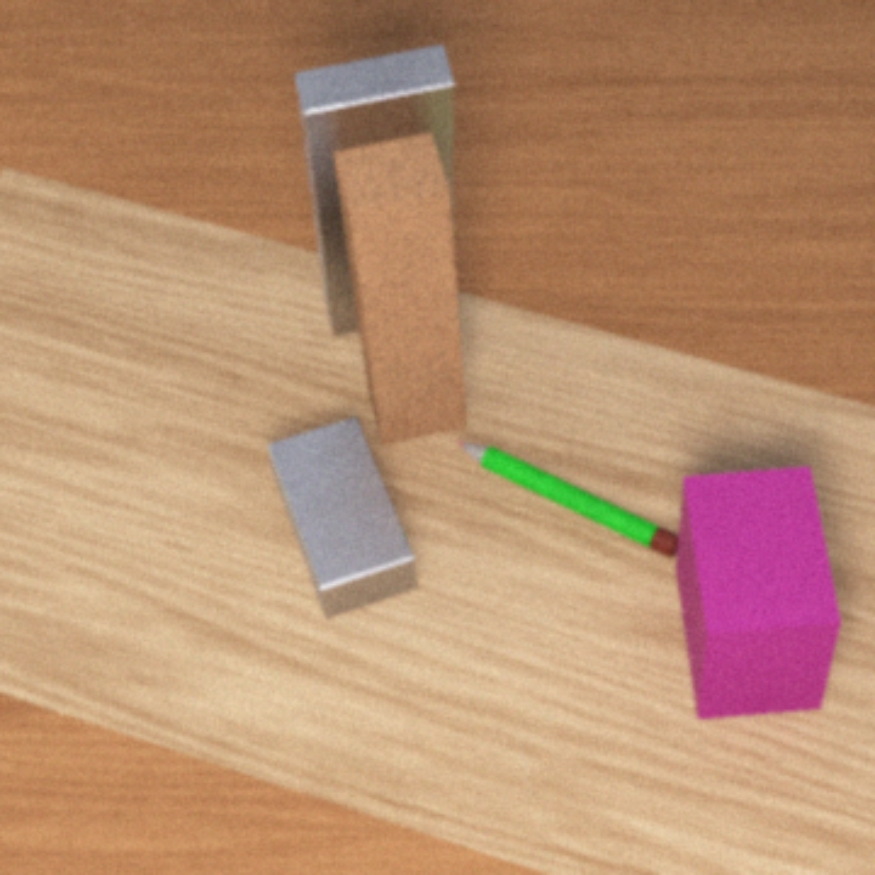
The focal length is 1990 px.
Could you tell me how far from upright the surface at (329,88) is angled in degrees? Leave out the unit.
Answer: 78
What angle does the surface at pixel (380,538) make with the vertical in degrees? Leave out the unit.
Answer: 90
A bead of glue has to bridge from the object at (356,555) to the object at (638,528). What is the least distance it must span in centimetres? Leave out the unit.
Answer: 4
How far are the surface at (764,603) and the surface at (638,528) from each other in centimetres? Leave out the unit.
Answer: 11
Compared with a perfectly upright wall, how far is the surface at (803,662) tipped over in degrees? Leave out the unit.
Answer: 0
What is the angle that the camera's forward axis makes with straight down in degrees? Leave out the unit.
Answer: 34
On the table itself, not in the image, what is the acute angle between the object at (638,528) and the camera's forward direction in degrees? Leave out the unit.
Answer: 53
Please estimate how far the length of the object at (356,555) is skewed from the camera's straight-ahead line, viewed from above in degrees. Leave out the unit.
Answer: 15
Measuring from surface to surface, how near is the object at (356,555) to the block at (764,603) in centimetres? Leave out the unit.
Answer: 12
